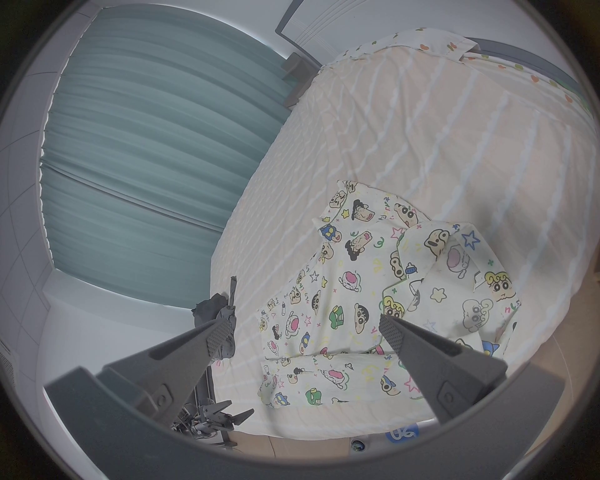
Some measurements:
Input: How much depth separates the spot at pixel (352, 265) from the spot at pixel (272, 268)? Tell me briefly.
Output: Roughly 9.8 inches farther from the camera.
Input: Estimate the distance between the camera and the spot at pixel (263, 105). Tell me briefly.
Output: Maybe 44.8 inches.
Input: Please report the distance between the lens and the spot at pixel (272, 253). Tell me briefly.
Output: I'd say 23.1 inches.
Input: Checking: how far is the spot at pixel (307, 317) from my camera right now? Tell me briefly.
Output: 14.3 inches, roughly.
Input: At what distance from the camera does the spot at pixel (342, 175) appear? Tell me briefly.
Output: The camera is 15.7 inches from the spot at pixel (342, 175).
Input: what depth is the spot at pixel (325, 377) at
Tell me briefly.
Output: Looks like 10.0 inches.
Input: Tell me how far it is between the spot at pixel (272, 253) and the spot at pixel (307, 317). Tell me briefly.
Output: 11.3 inches
